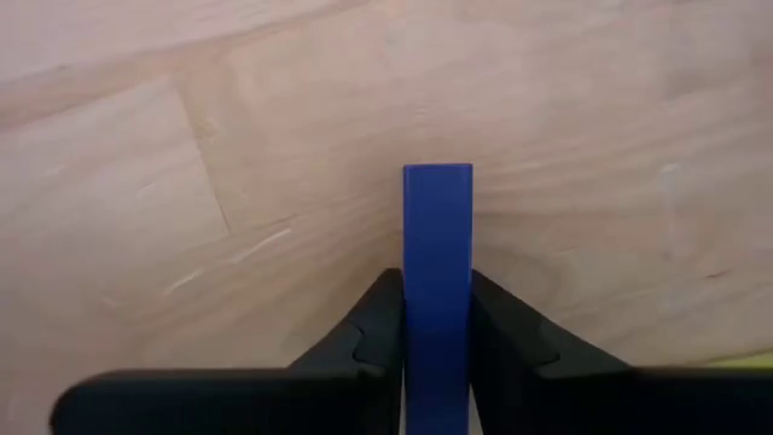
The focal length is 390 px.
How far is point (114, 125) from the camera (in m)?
0.105
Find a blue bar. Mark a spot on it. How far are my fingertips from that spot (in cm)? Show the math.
Where the fingertips would meet: pixel (426, 290), depth ≈ 11.0 cm
Blue bar: pixel (437, 230), depth ≈ 8.3 cm
Ahead = object depth - fingertip depth = 8.3 - 11.0 = -2.7 cm
Right of the fingertips ≈ 0.0 cm
Down from the fingertips ≈ -1.7 cm
Total distance = sqrt(ahead^2 + right^2 + down^2) = sqrt((-2.7)^2 + 0.0^2 + (-1.7)^2) = 3.2 cm
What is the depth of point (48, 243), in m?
0.112
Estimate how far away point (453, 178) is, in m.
0.081
